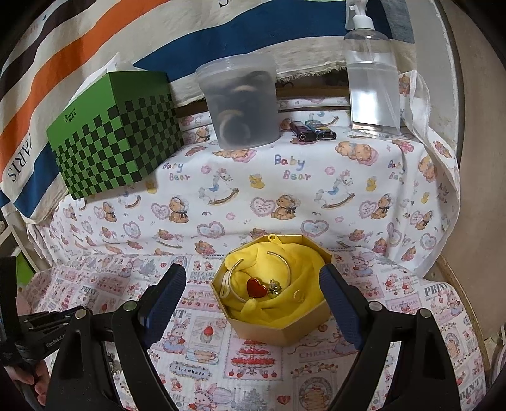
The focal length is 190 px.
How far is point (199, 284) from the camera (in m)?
0.235
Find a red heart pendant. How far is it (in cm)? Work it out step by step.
Pixel: (255, 289)
Opposite edges: (246, 287), (266, 287)
Apparent size = 266 - 246 = 20 px
Actual size ≈ 2.1 cm
Distance = focal length * actual size / apparent size = 190 * 2.1 / 20 = 19.9 cm
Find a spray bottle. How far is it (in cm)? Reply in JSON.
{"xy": [373, 77], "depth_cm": 16.3}
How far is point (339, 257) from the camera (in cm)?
23.5
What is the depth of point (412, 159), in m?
0.160
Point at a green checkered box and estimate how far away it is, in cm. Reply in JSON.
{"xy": [120, 129], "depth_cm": 15.4}
